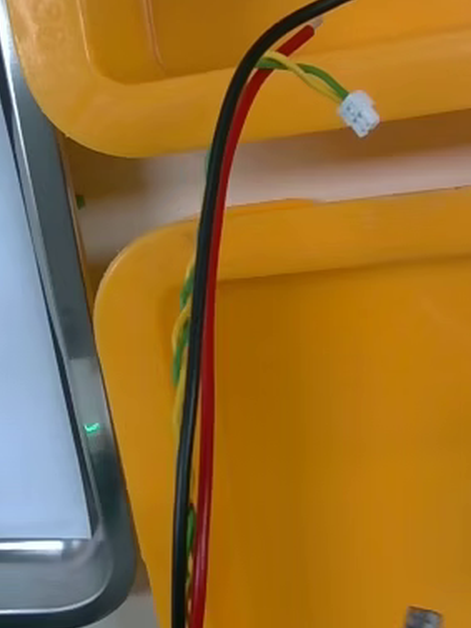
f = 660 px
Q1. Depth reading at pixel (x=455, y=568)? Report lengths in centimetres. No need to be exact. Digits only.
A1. 26

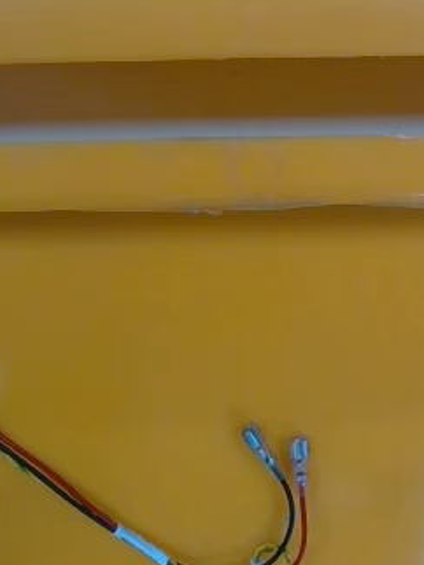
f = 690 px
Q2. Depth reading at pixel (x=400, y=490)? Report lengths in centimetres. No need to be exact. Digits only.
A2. 25

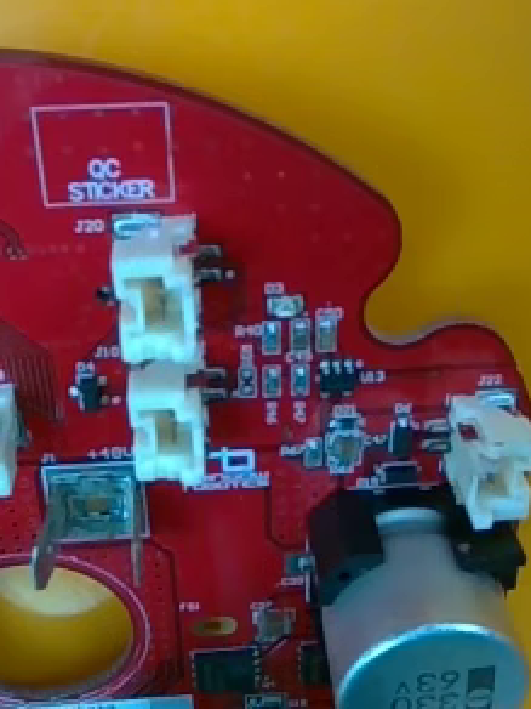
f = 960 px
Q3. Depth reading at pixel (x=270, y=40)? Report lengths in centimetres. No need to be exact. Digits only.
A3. 8

